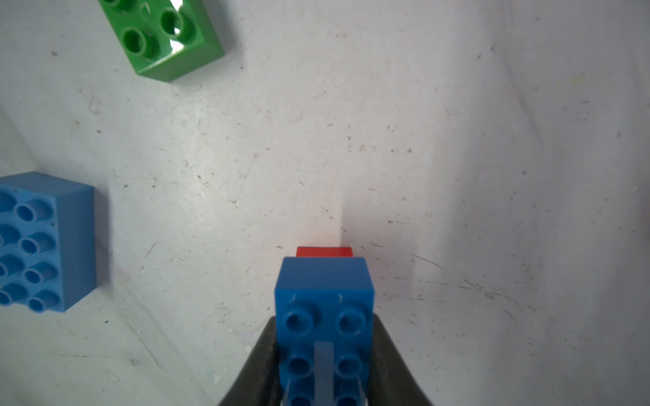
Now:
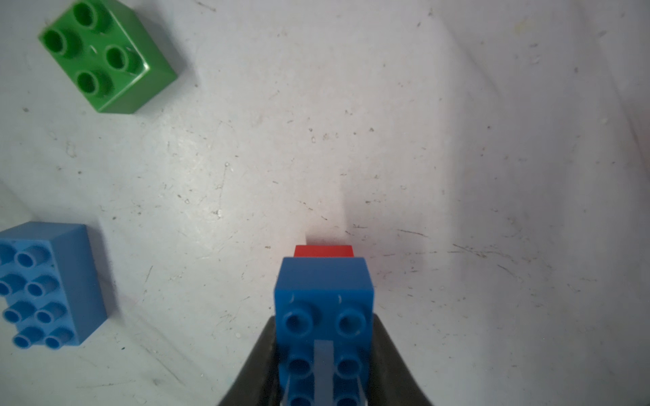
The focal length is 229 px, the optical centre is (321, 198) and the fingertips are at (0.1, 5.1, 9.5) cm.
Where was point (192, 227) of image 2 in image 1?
[206, 212]
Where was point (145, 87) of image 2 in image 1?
[190, 58]
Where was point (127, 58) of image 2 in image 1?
[182, 25]
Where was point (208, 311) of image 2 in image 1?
[204, 299]
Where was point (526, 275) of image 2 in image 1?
[528, 324]
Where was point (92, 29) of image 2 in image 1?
out of view
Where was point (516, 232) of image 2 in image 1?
[528, 280]
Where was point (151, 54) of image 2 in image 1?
[204, 26]
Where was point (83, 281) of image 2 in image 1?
[80, 246]
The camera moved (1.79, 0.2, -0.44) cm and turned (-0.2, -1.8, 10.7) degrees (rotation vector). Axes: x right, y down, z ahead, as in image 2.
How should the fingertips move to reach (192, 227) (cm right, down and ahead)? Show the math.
Match in image 1: (206, 212)
Lens distortion: small
Corrected for the turn = (206, 212) rotated by (0.2, 1.8, -10.7) degrees = (219, 231)
Disparity in x = 219 - 192 = 27 px
Pixels from centre = 219 - 321 = -102 px
Depth = (focal length × move right - pixels from centre × move ahead) / disparity = (229 × 1.79 - (-102) × (-0.44)) / 27 = (409.91 - 44.88) / 27 = 365.03 / 27 = 13.5 cm
Right of the camera = (x - centre x) × depth / focal length = (192 - 321) × 13.5 / 229 = -7.6 cm
Down from the camera = (y - centre y) × depth / focal length = (227 - 198) × 13.5 / 229 = 1.7 cm
From the fingertips = (right, down, depth) - fingertips = (-7.6, 1.7, 13.5) - (0.1, 5.1, 9.5) = (-7.7, -3.4, 4.0) cm
Between the fingers? no
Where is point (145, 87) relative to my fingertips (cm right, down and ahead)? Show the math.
Match in image 1: (190, 58)
Lens distortion: small
Corrected for the turn = (190, 58) rotated by (0.2, 1.8, -10.7) degrees = (176, 85)
Disparity in x = 176 - 145 = 31 px
Pixels from centre = 176 - 321 = -145 px
Depth = (focal length × move right - pixels from centre × move ahead) / disparity = (229 × 1.79 - (-145) × (-0.44)) / 31 = (409.91 - 63.8) / 31 = 346.11 / 31 = 11.2 cm
Right of the camera ≈ -8.6 cm
Down from the camera ≈ -5.1 cm
From the fingertips = (right, down, depth) - fingertips = (-8.6, -5.1, 11.2) - (0.1, 5.1, 9.5) = (-8.7, -10.2, 1.7) cm
Between the fingers? no
